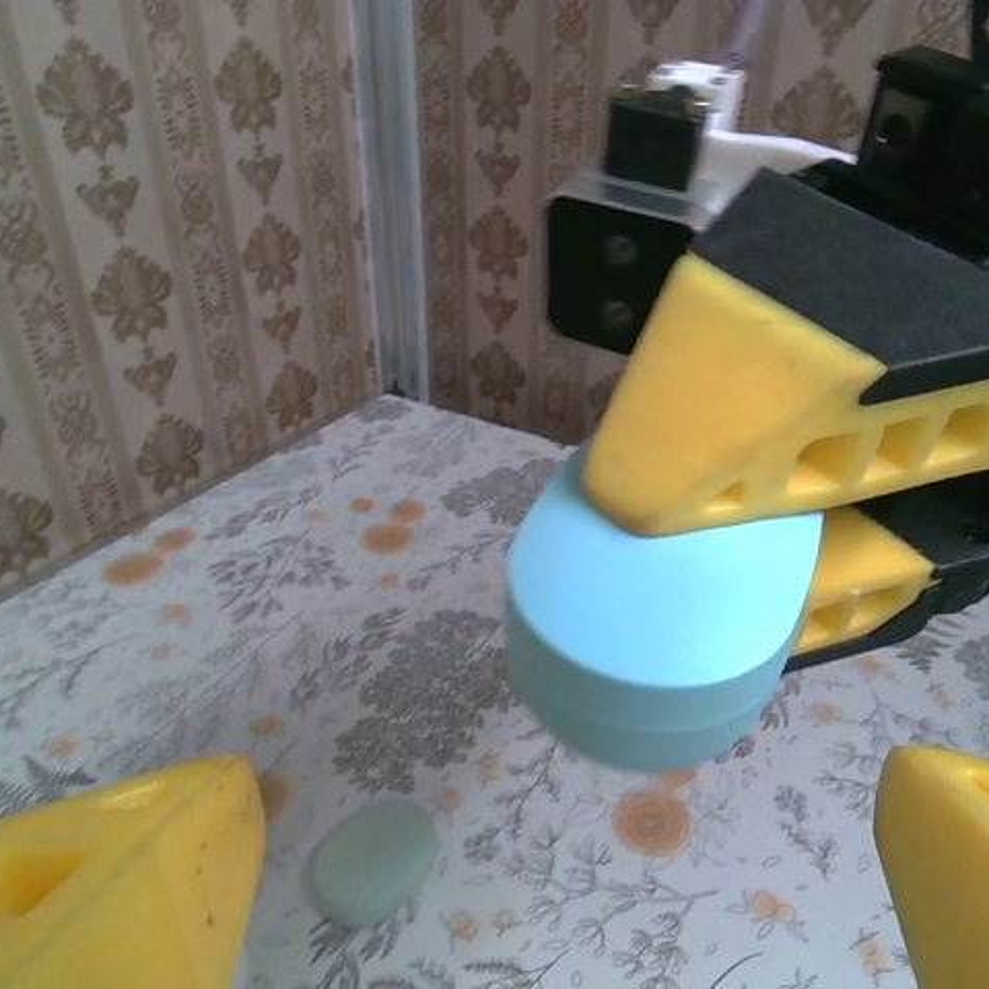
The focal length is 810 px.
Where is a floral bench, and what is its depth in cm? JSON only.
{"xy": [132, 639], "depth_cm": 51.1}
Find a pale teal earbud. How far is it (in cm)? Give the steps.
Location: (376, 860)
Endpoints: (337, 825), (410, 897)
Apparent size = sqrt((410 - 337)**2 + (897 - 825)**2) = 103 px
Real size ~ 4.7 cm
Depth = focal length * real size / apparent size = 810 * 4.7 / 103 = 37.0 cm
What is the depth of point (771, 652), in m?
0.101
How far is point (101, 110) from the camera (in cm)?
54.8
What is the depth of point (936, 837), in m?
0.083
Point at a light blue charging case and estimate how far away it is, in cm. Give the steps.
Location: (650, 639)
Endpoints: (509, 581), (786, 661)
Apparent size = sqrt((786 - 509)**2 + (661 - 581)**2) = 288 px
Real size ~ 3.8 cm
Depth = focal length * real size / apparent size = 810 * 3.8 / 288 = 10.7 cm
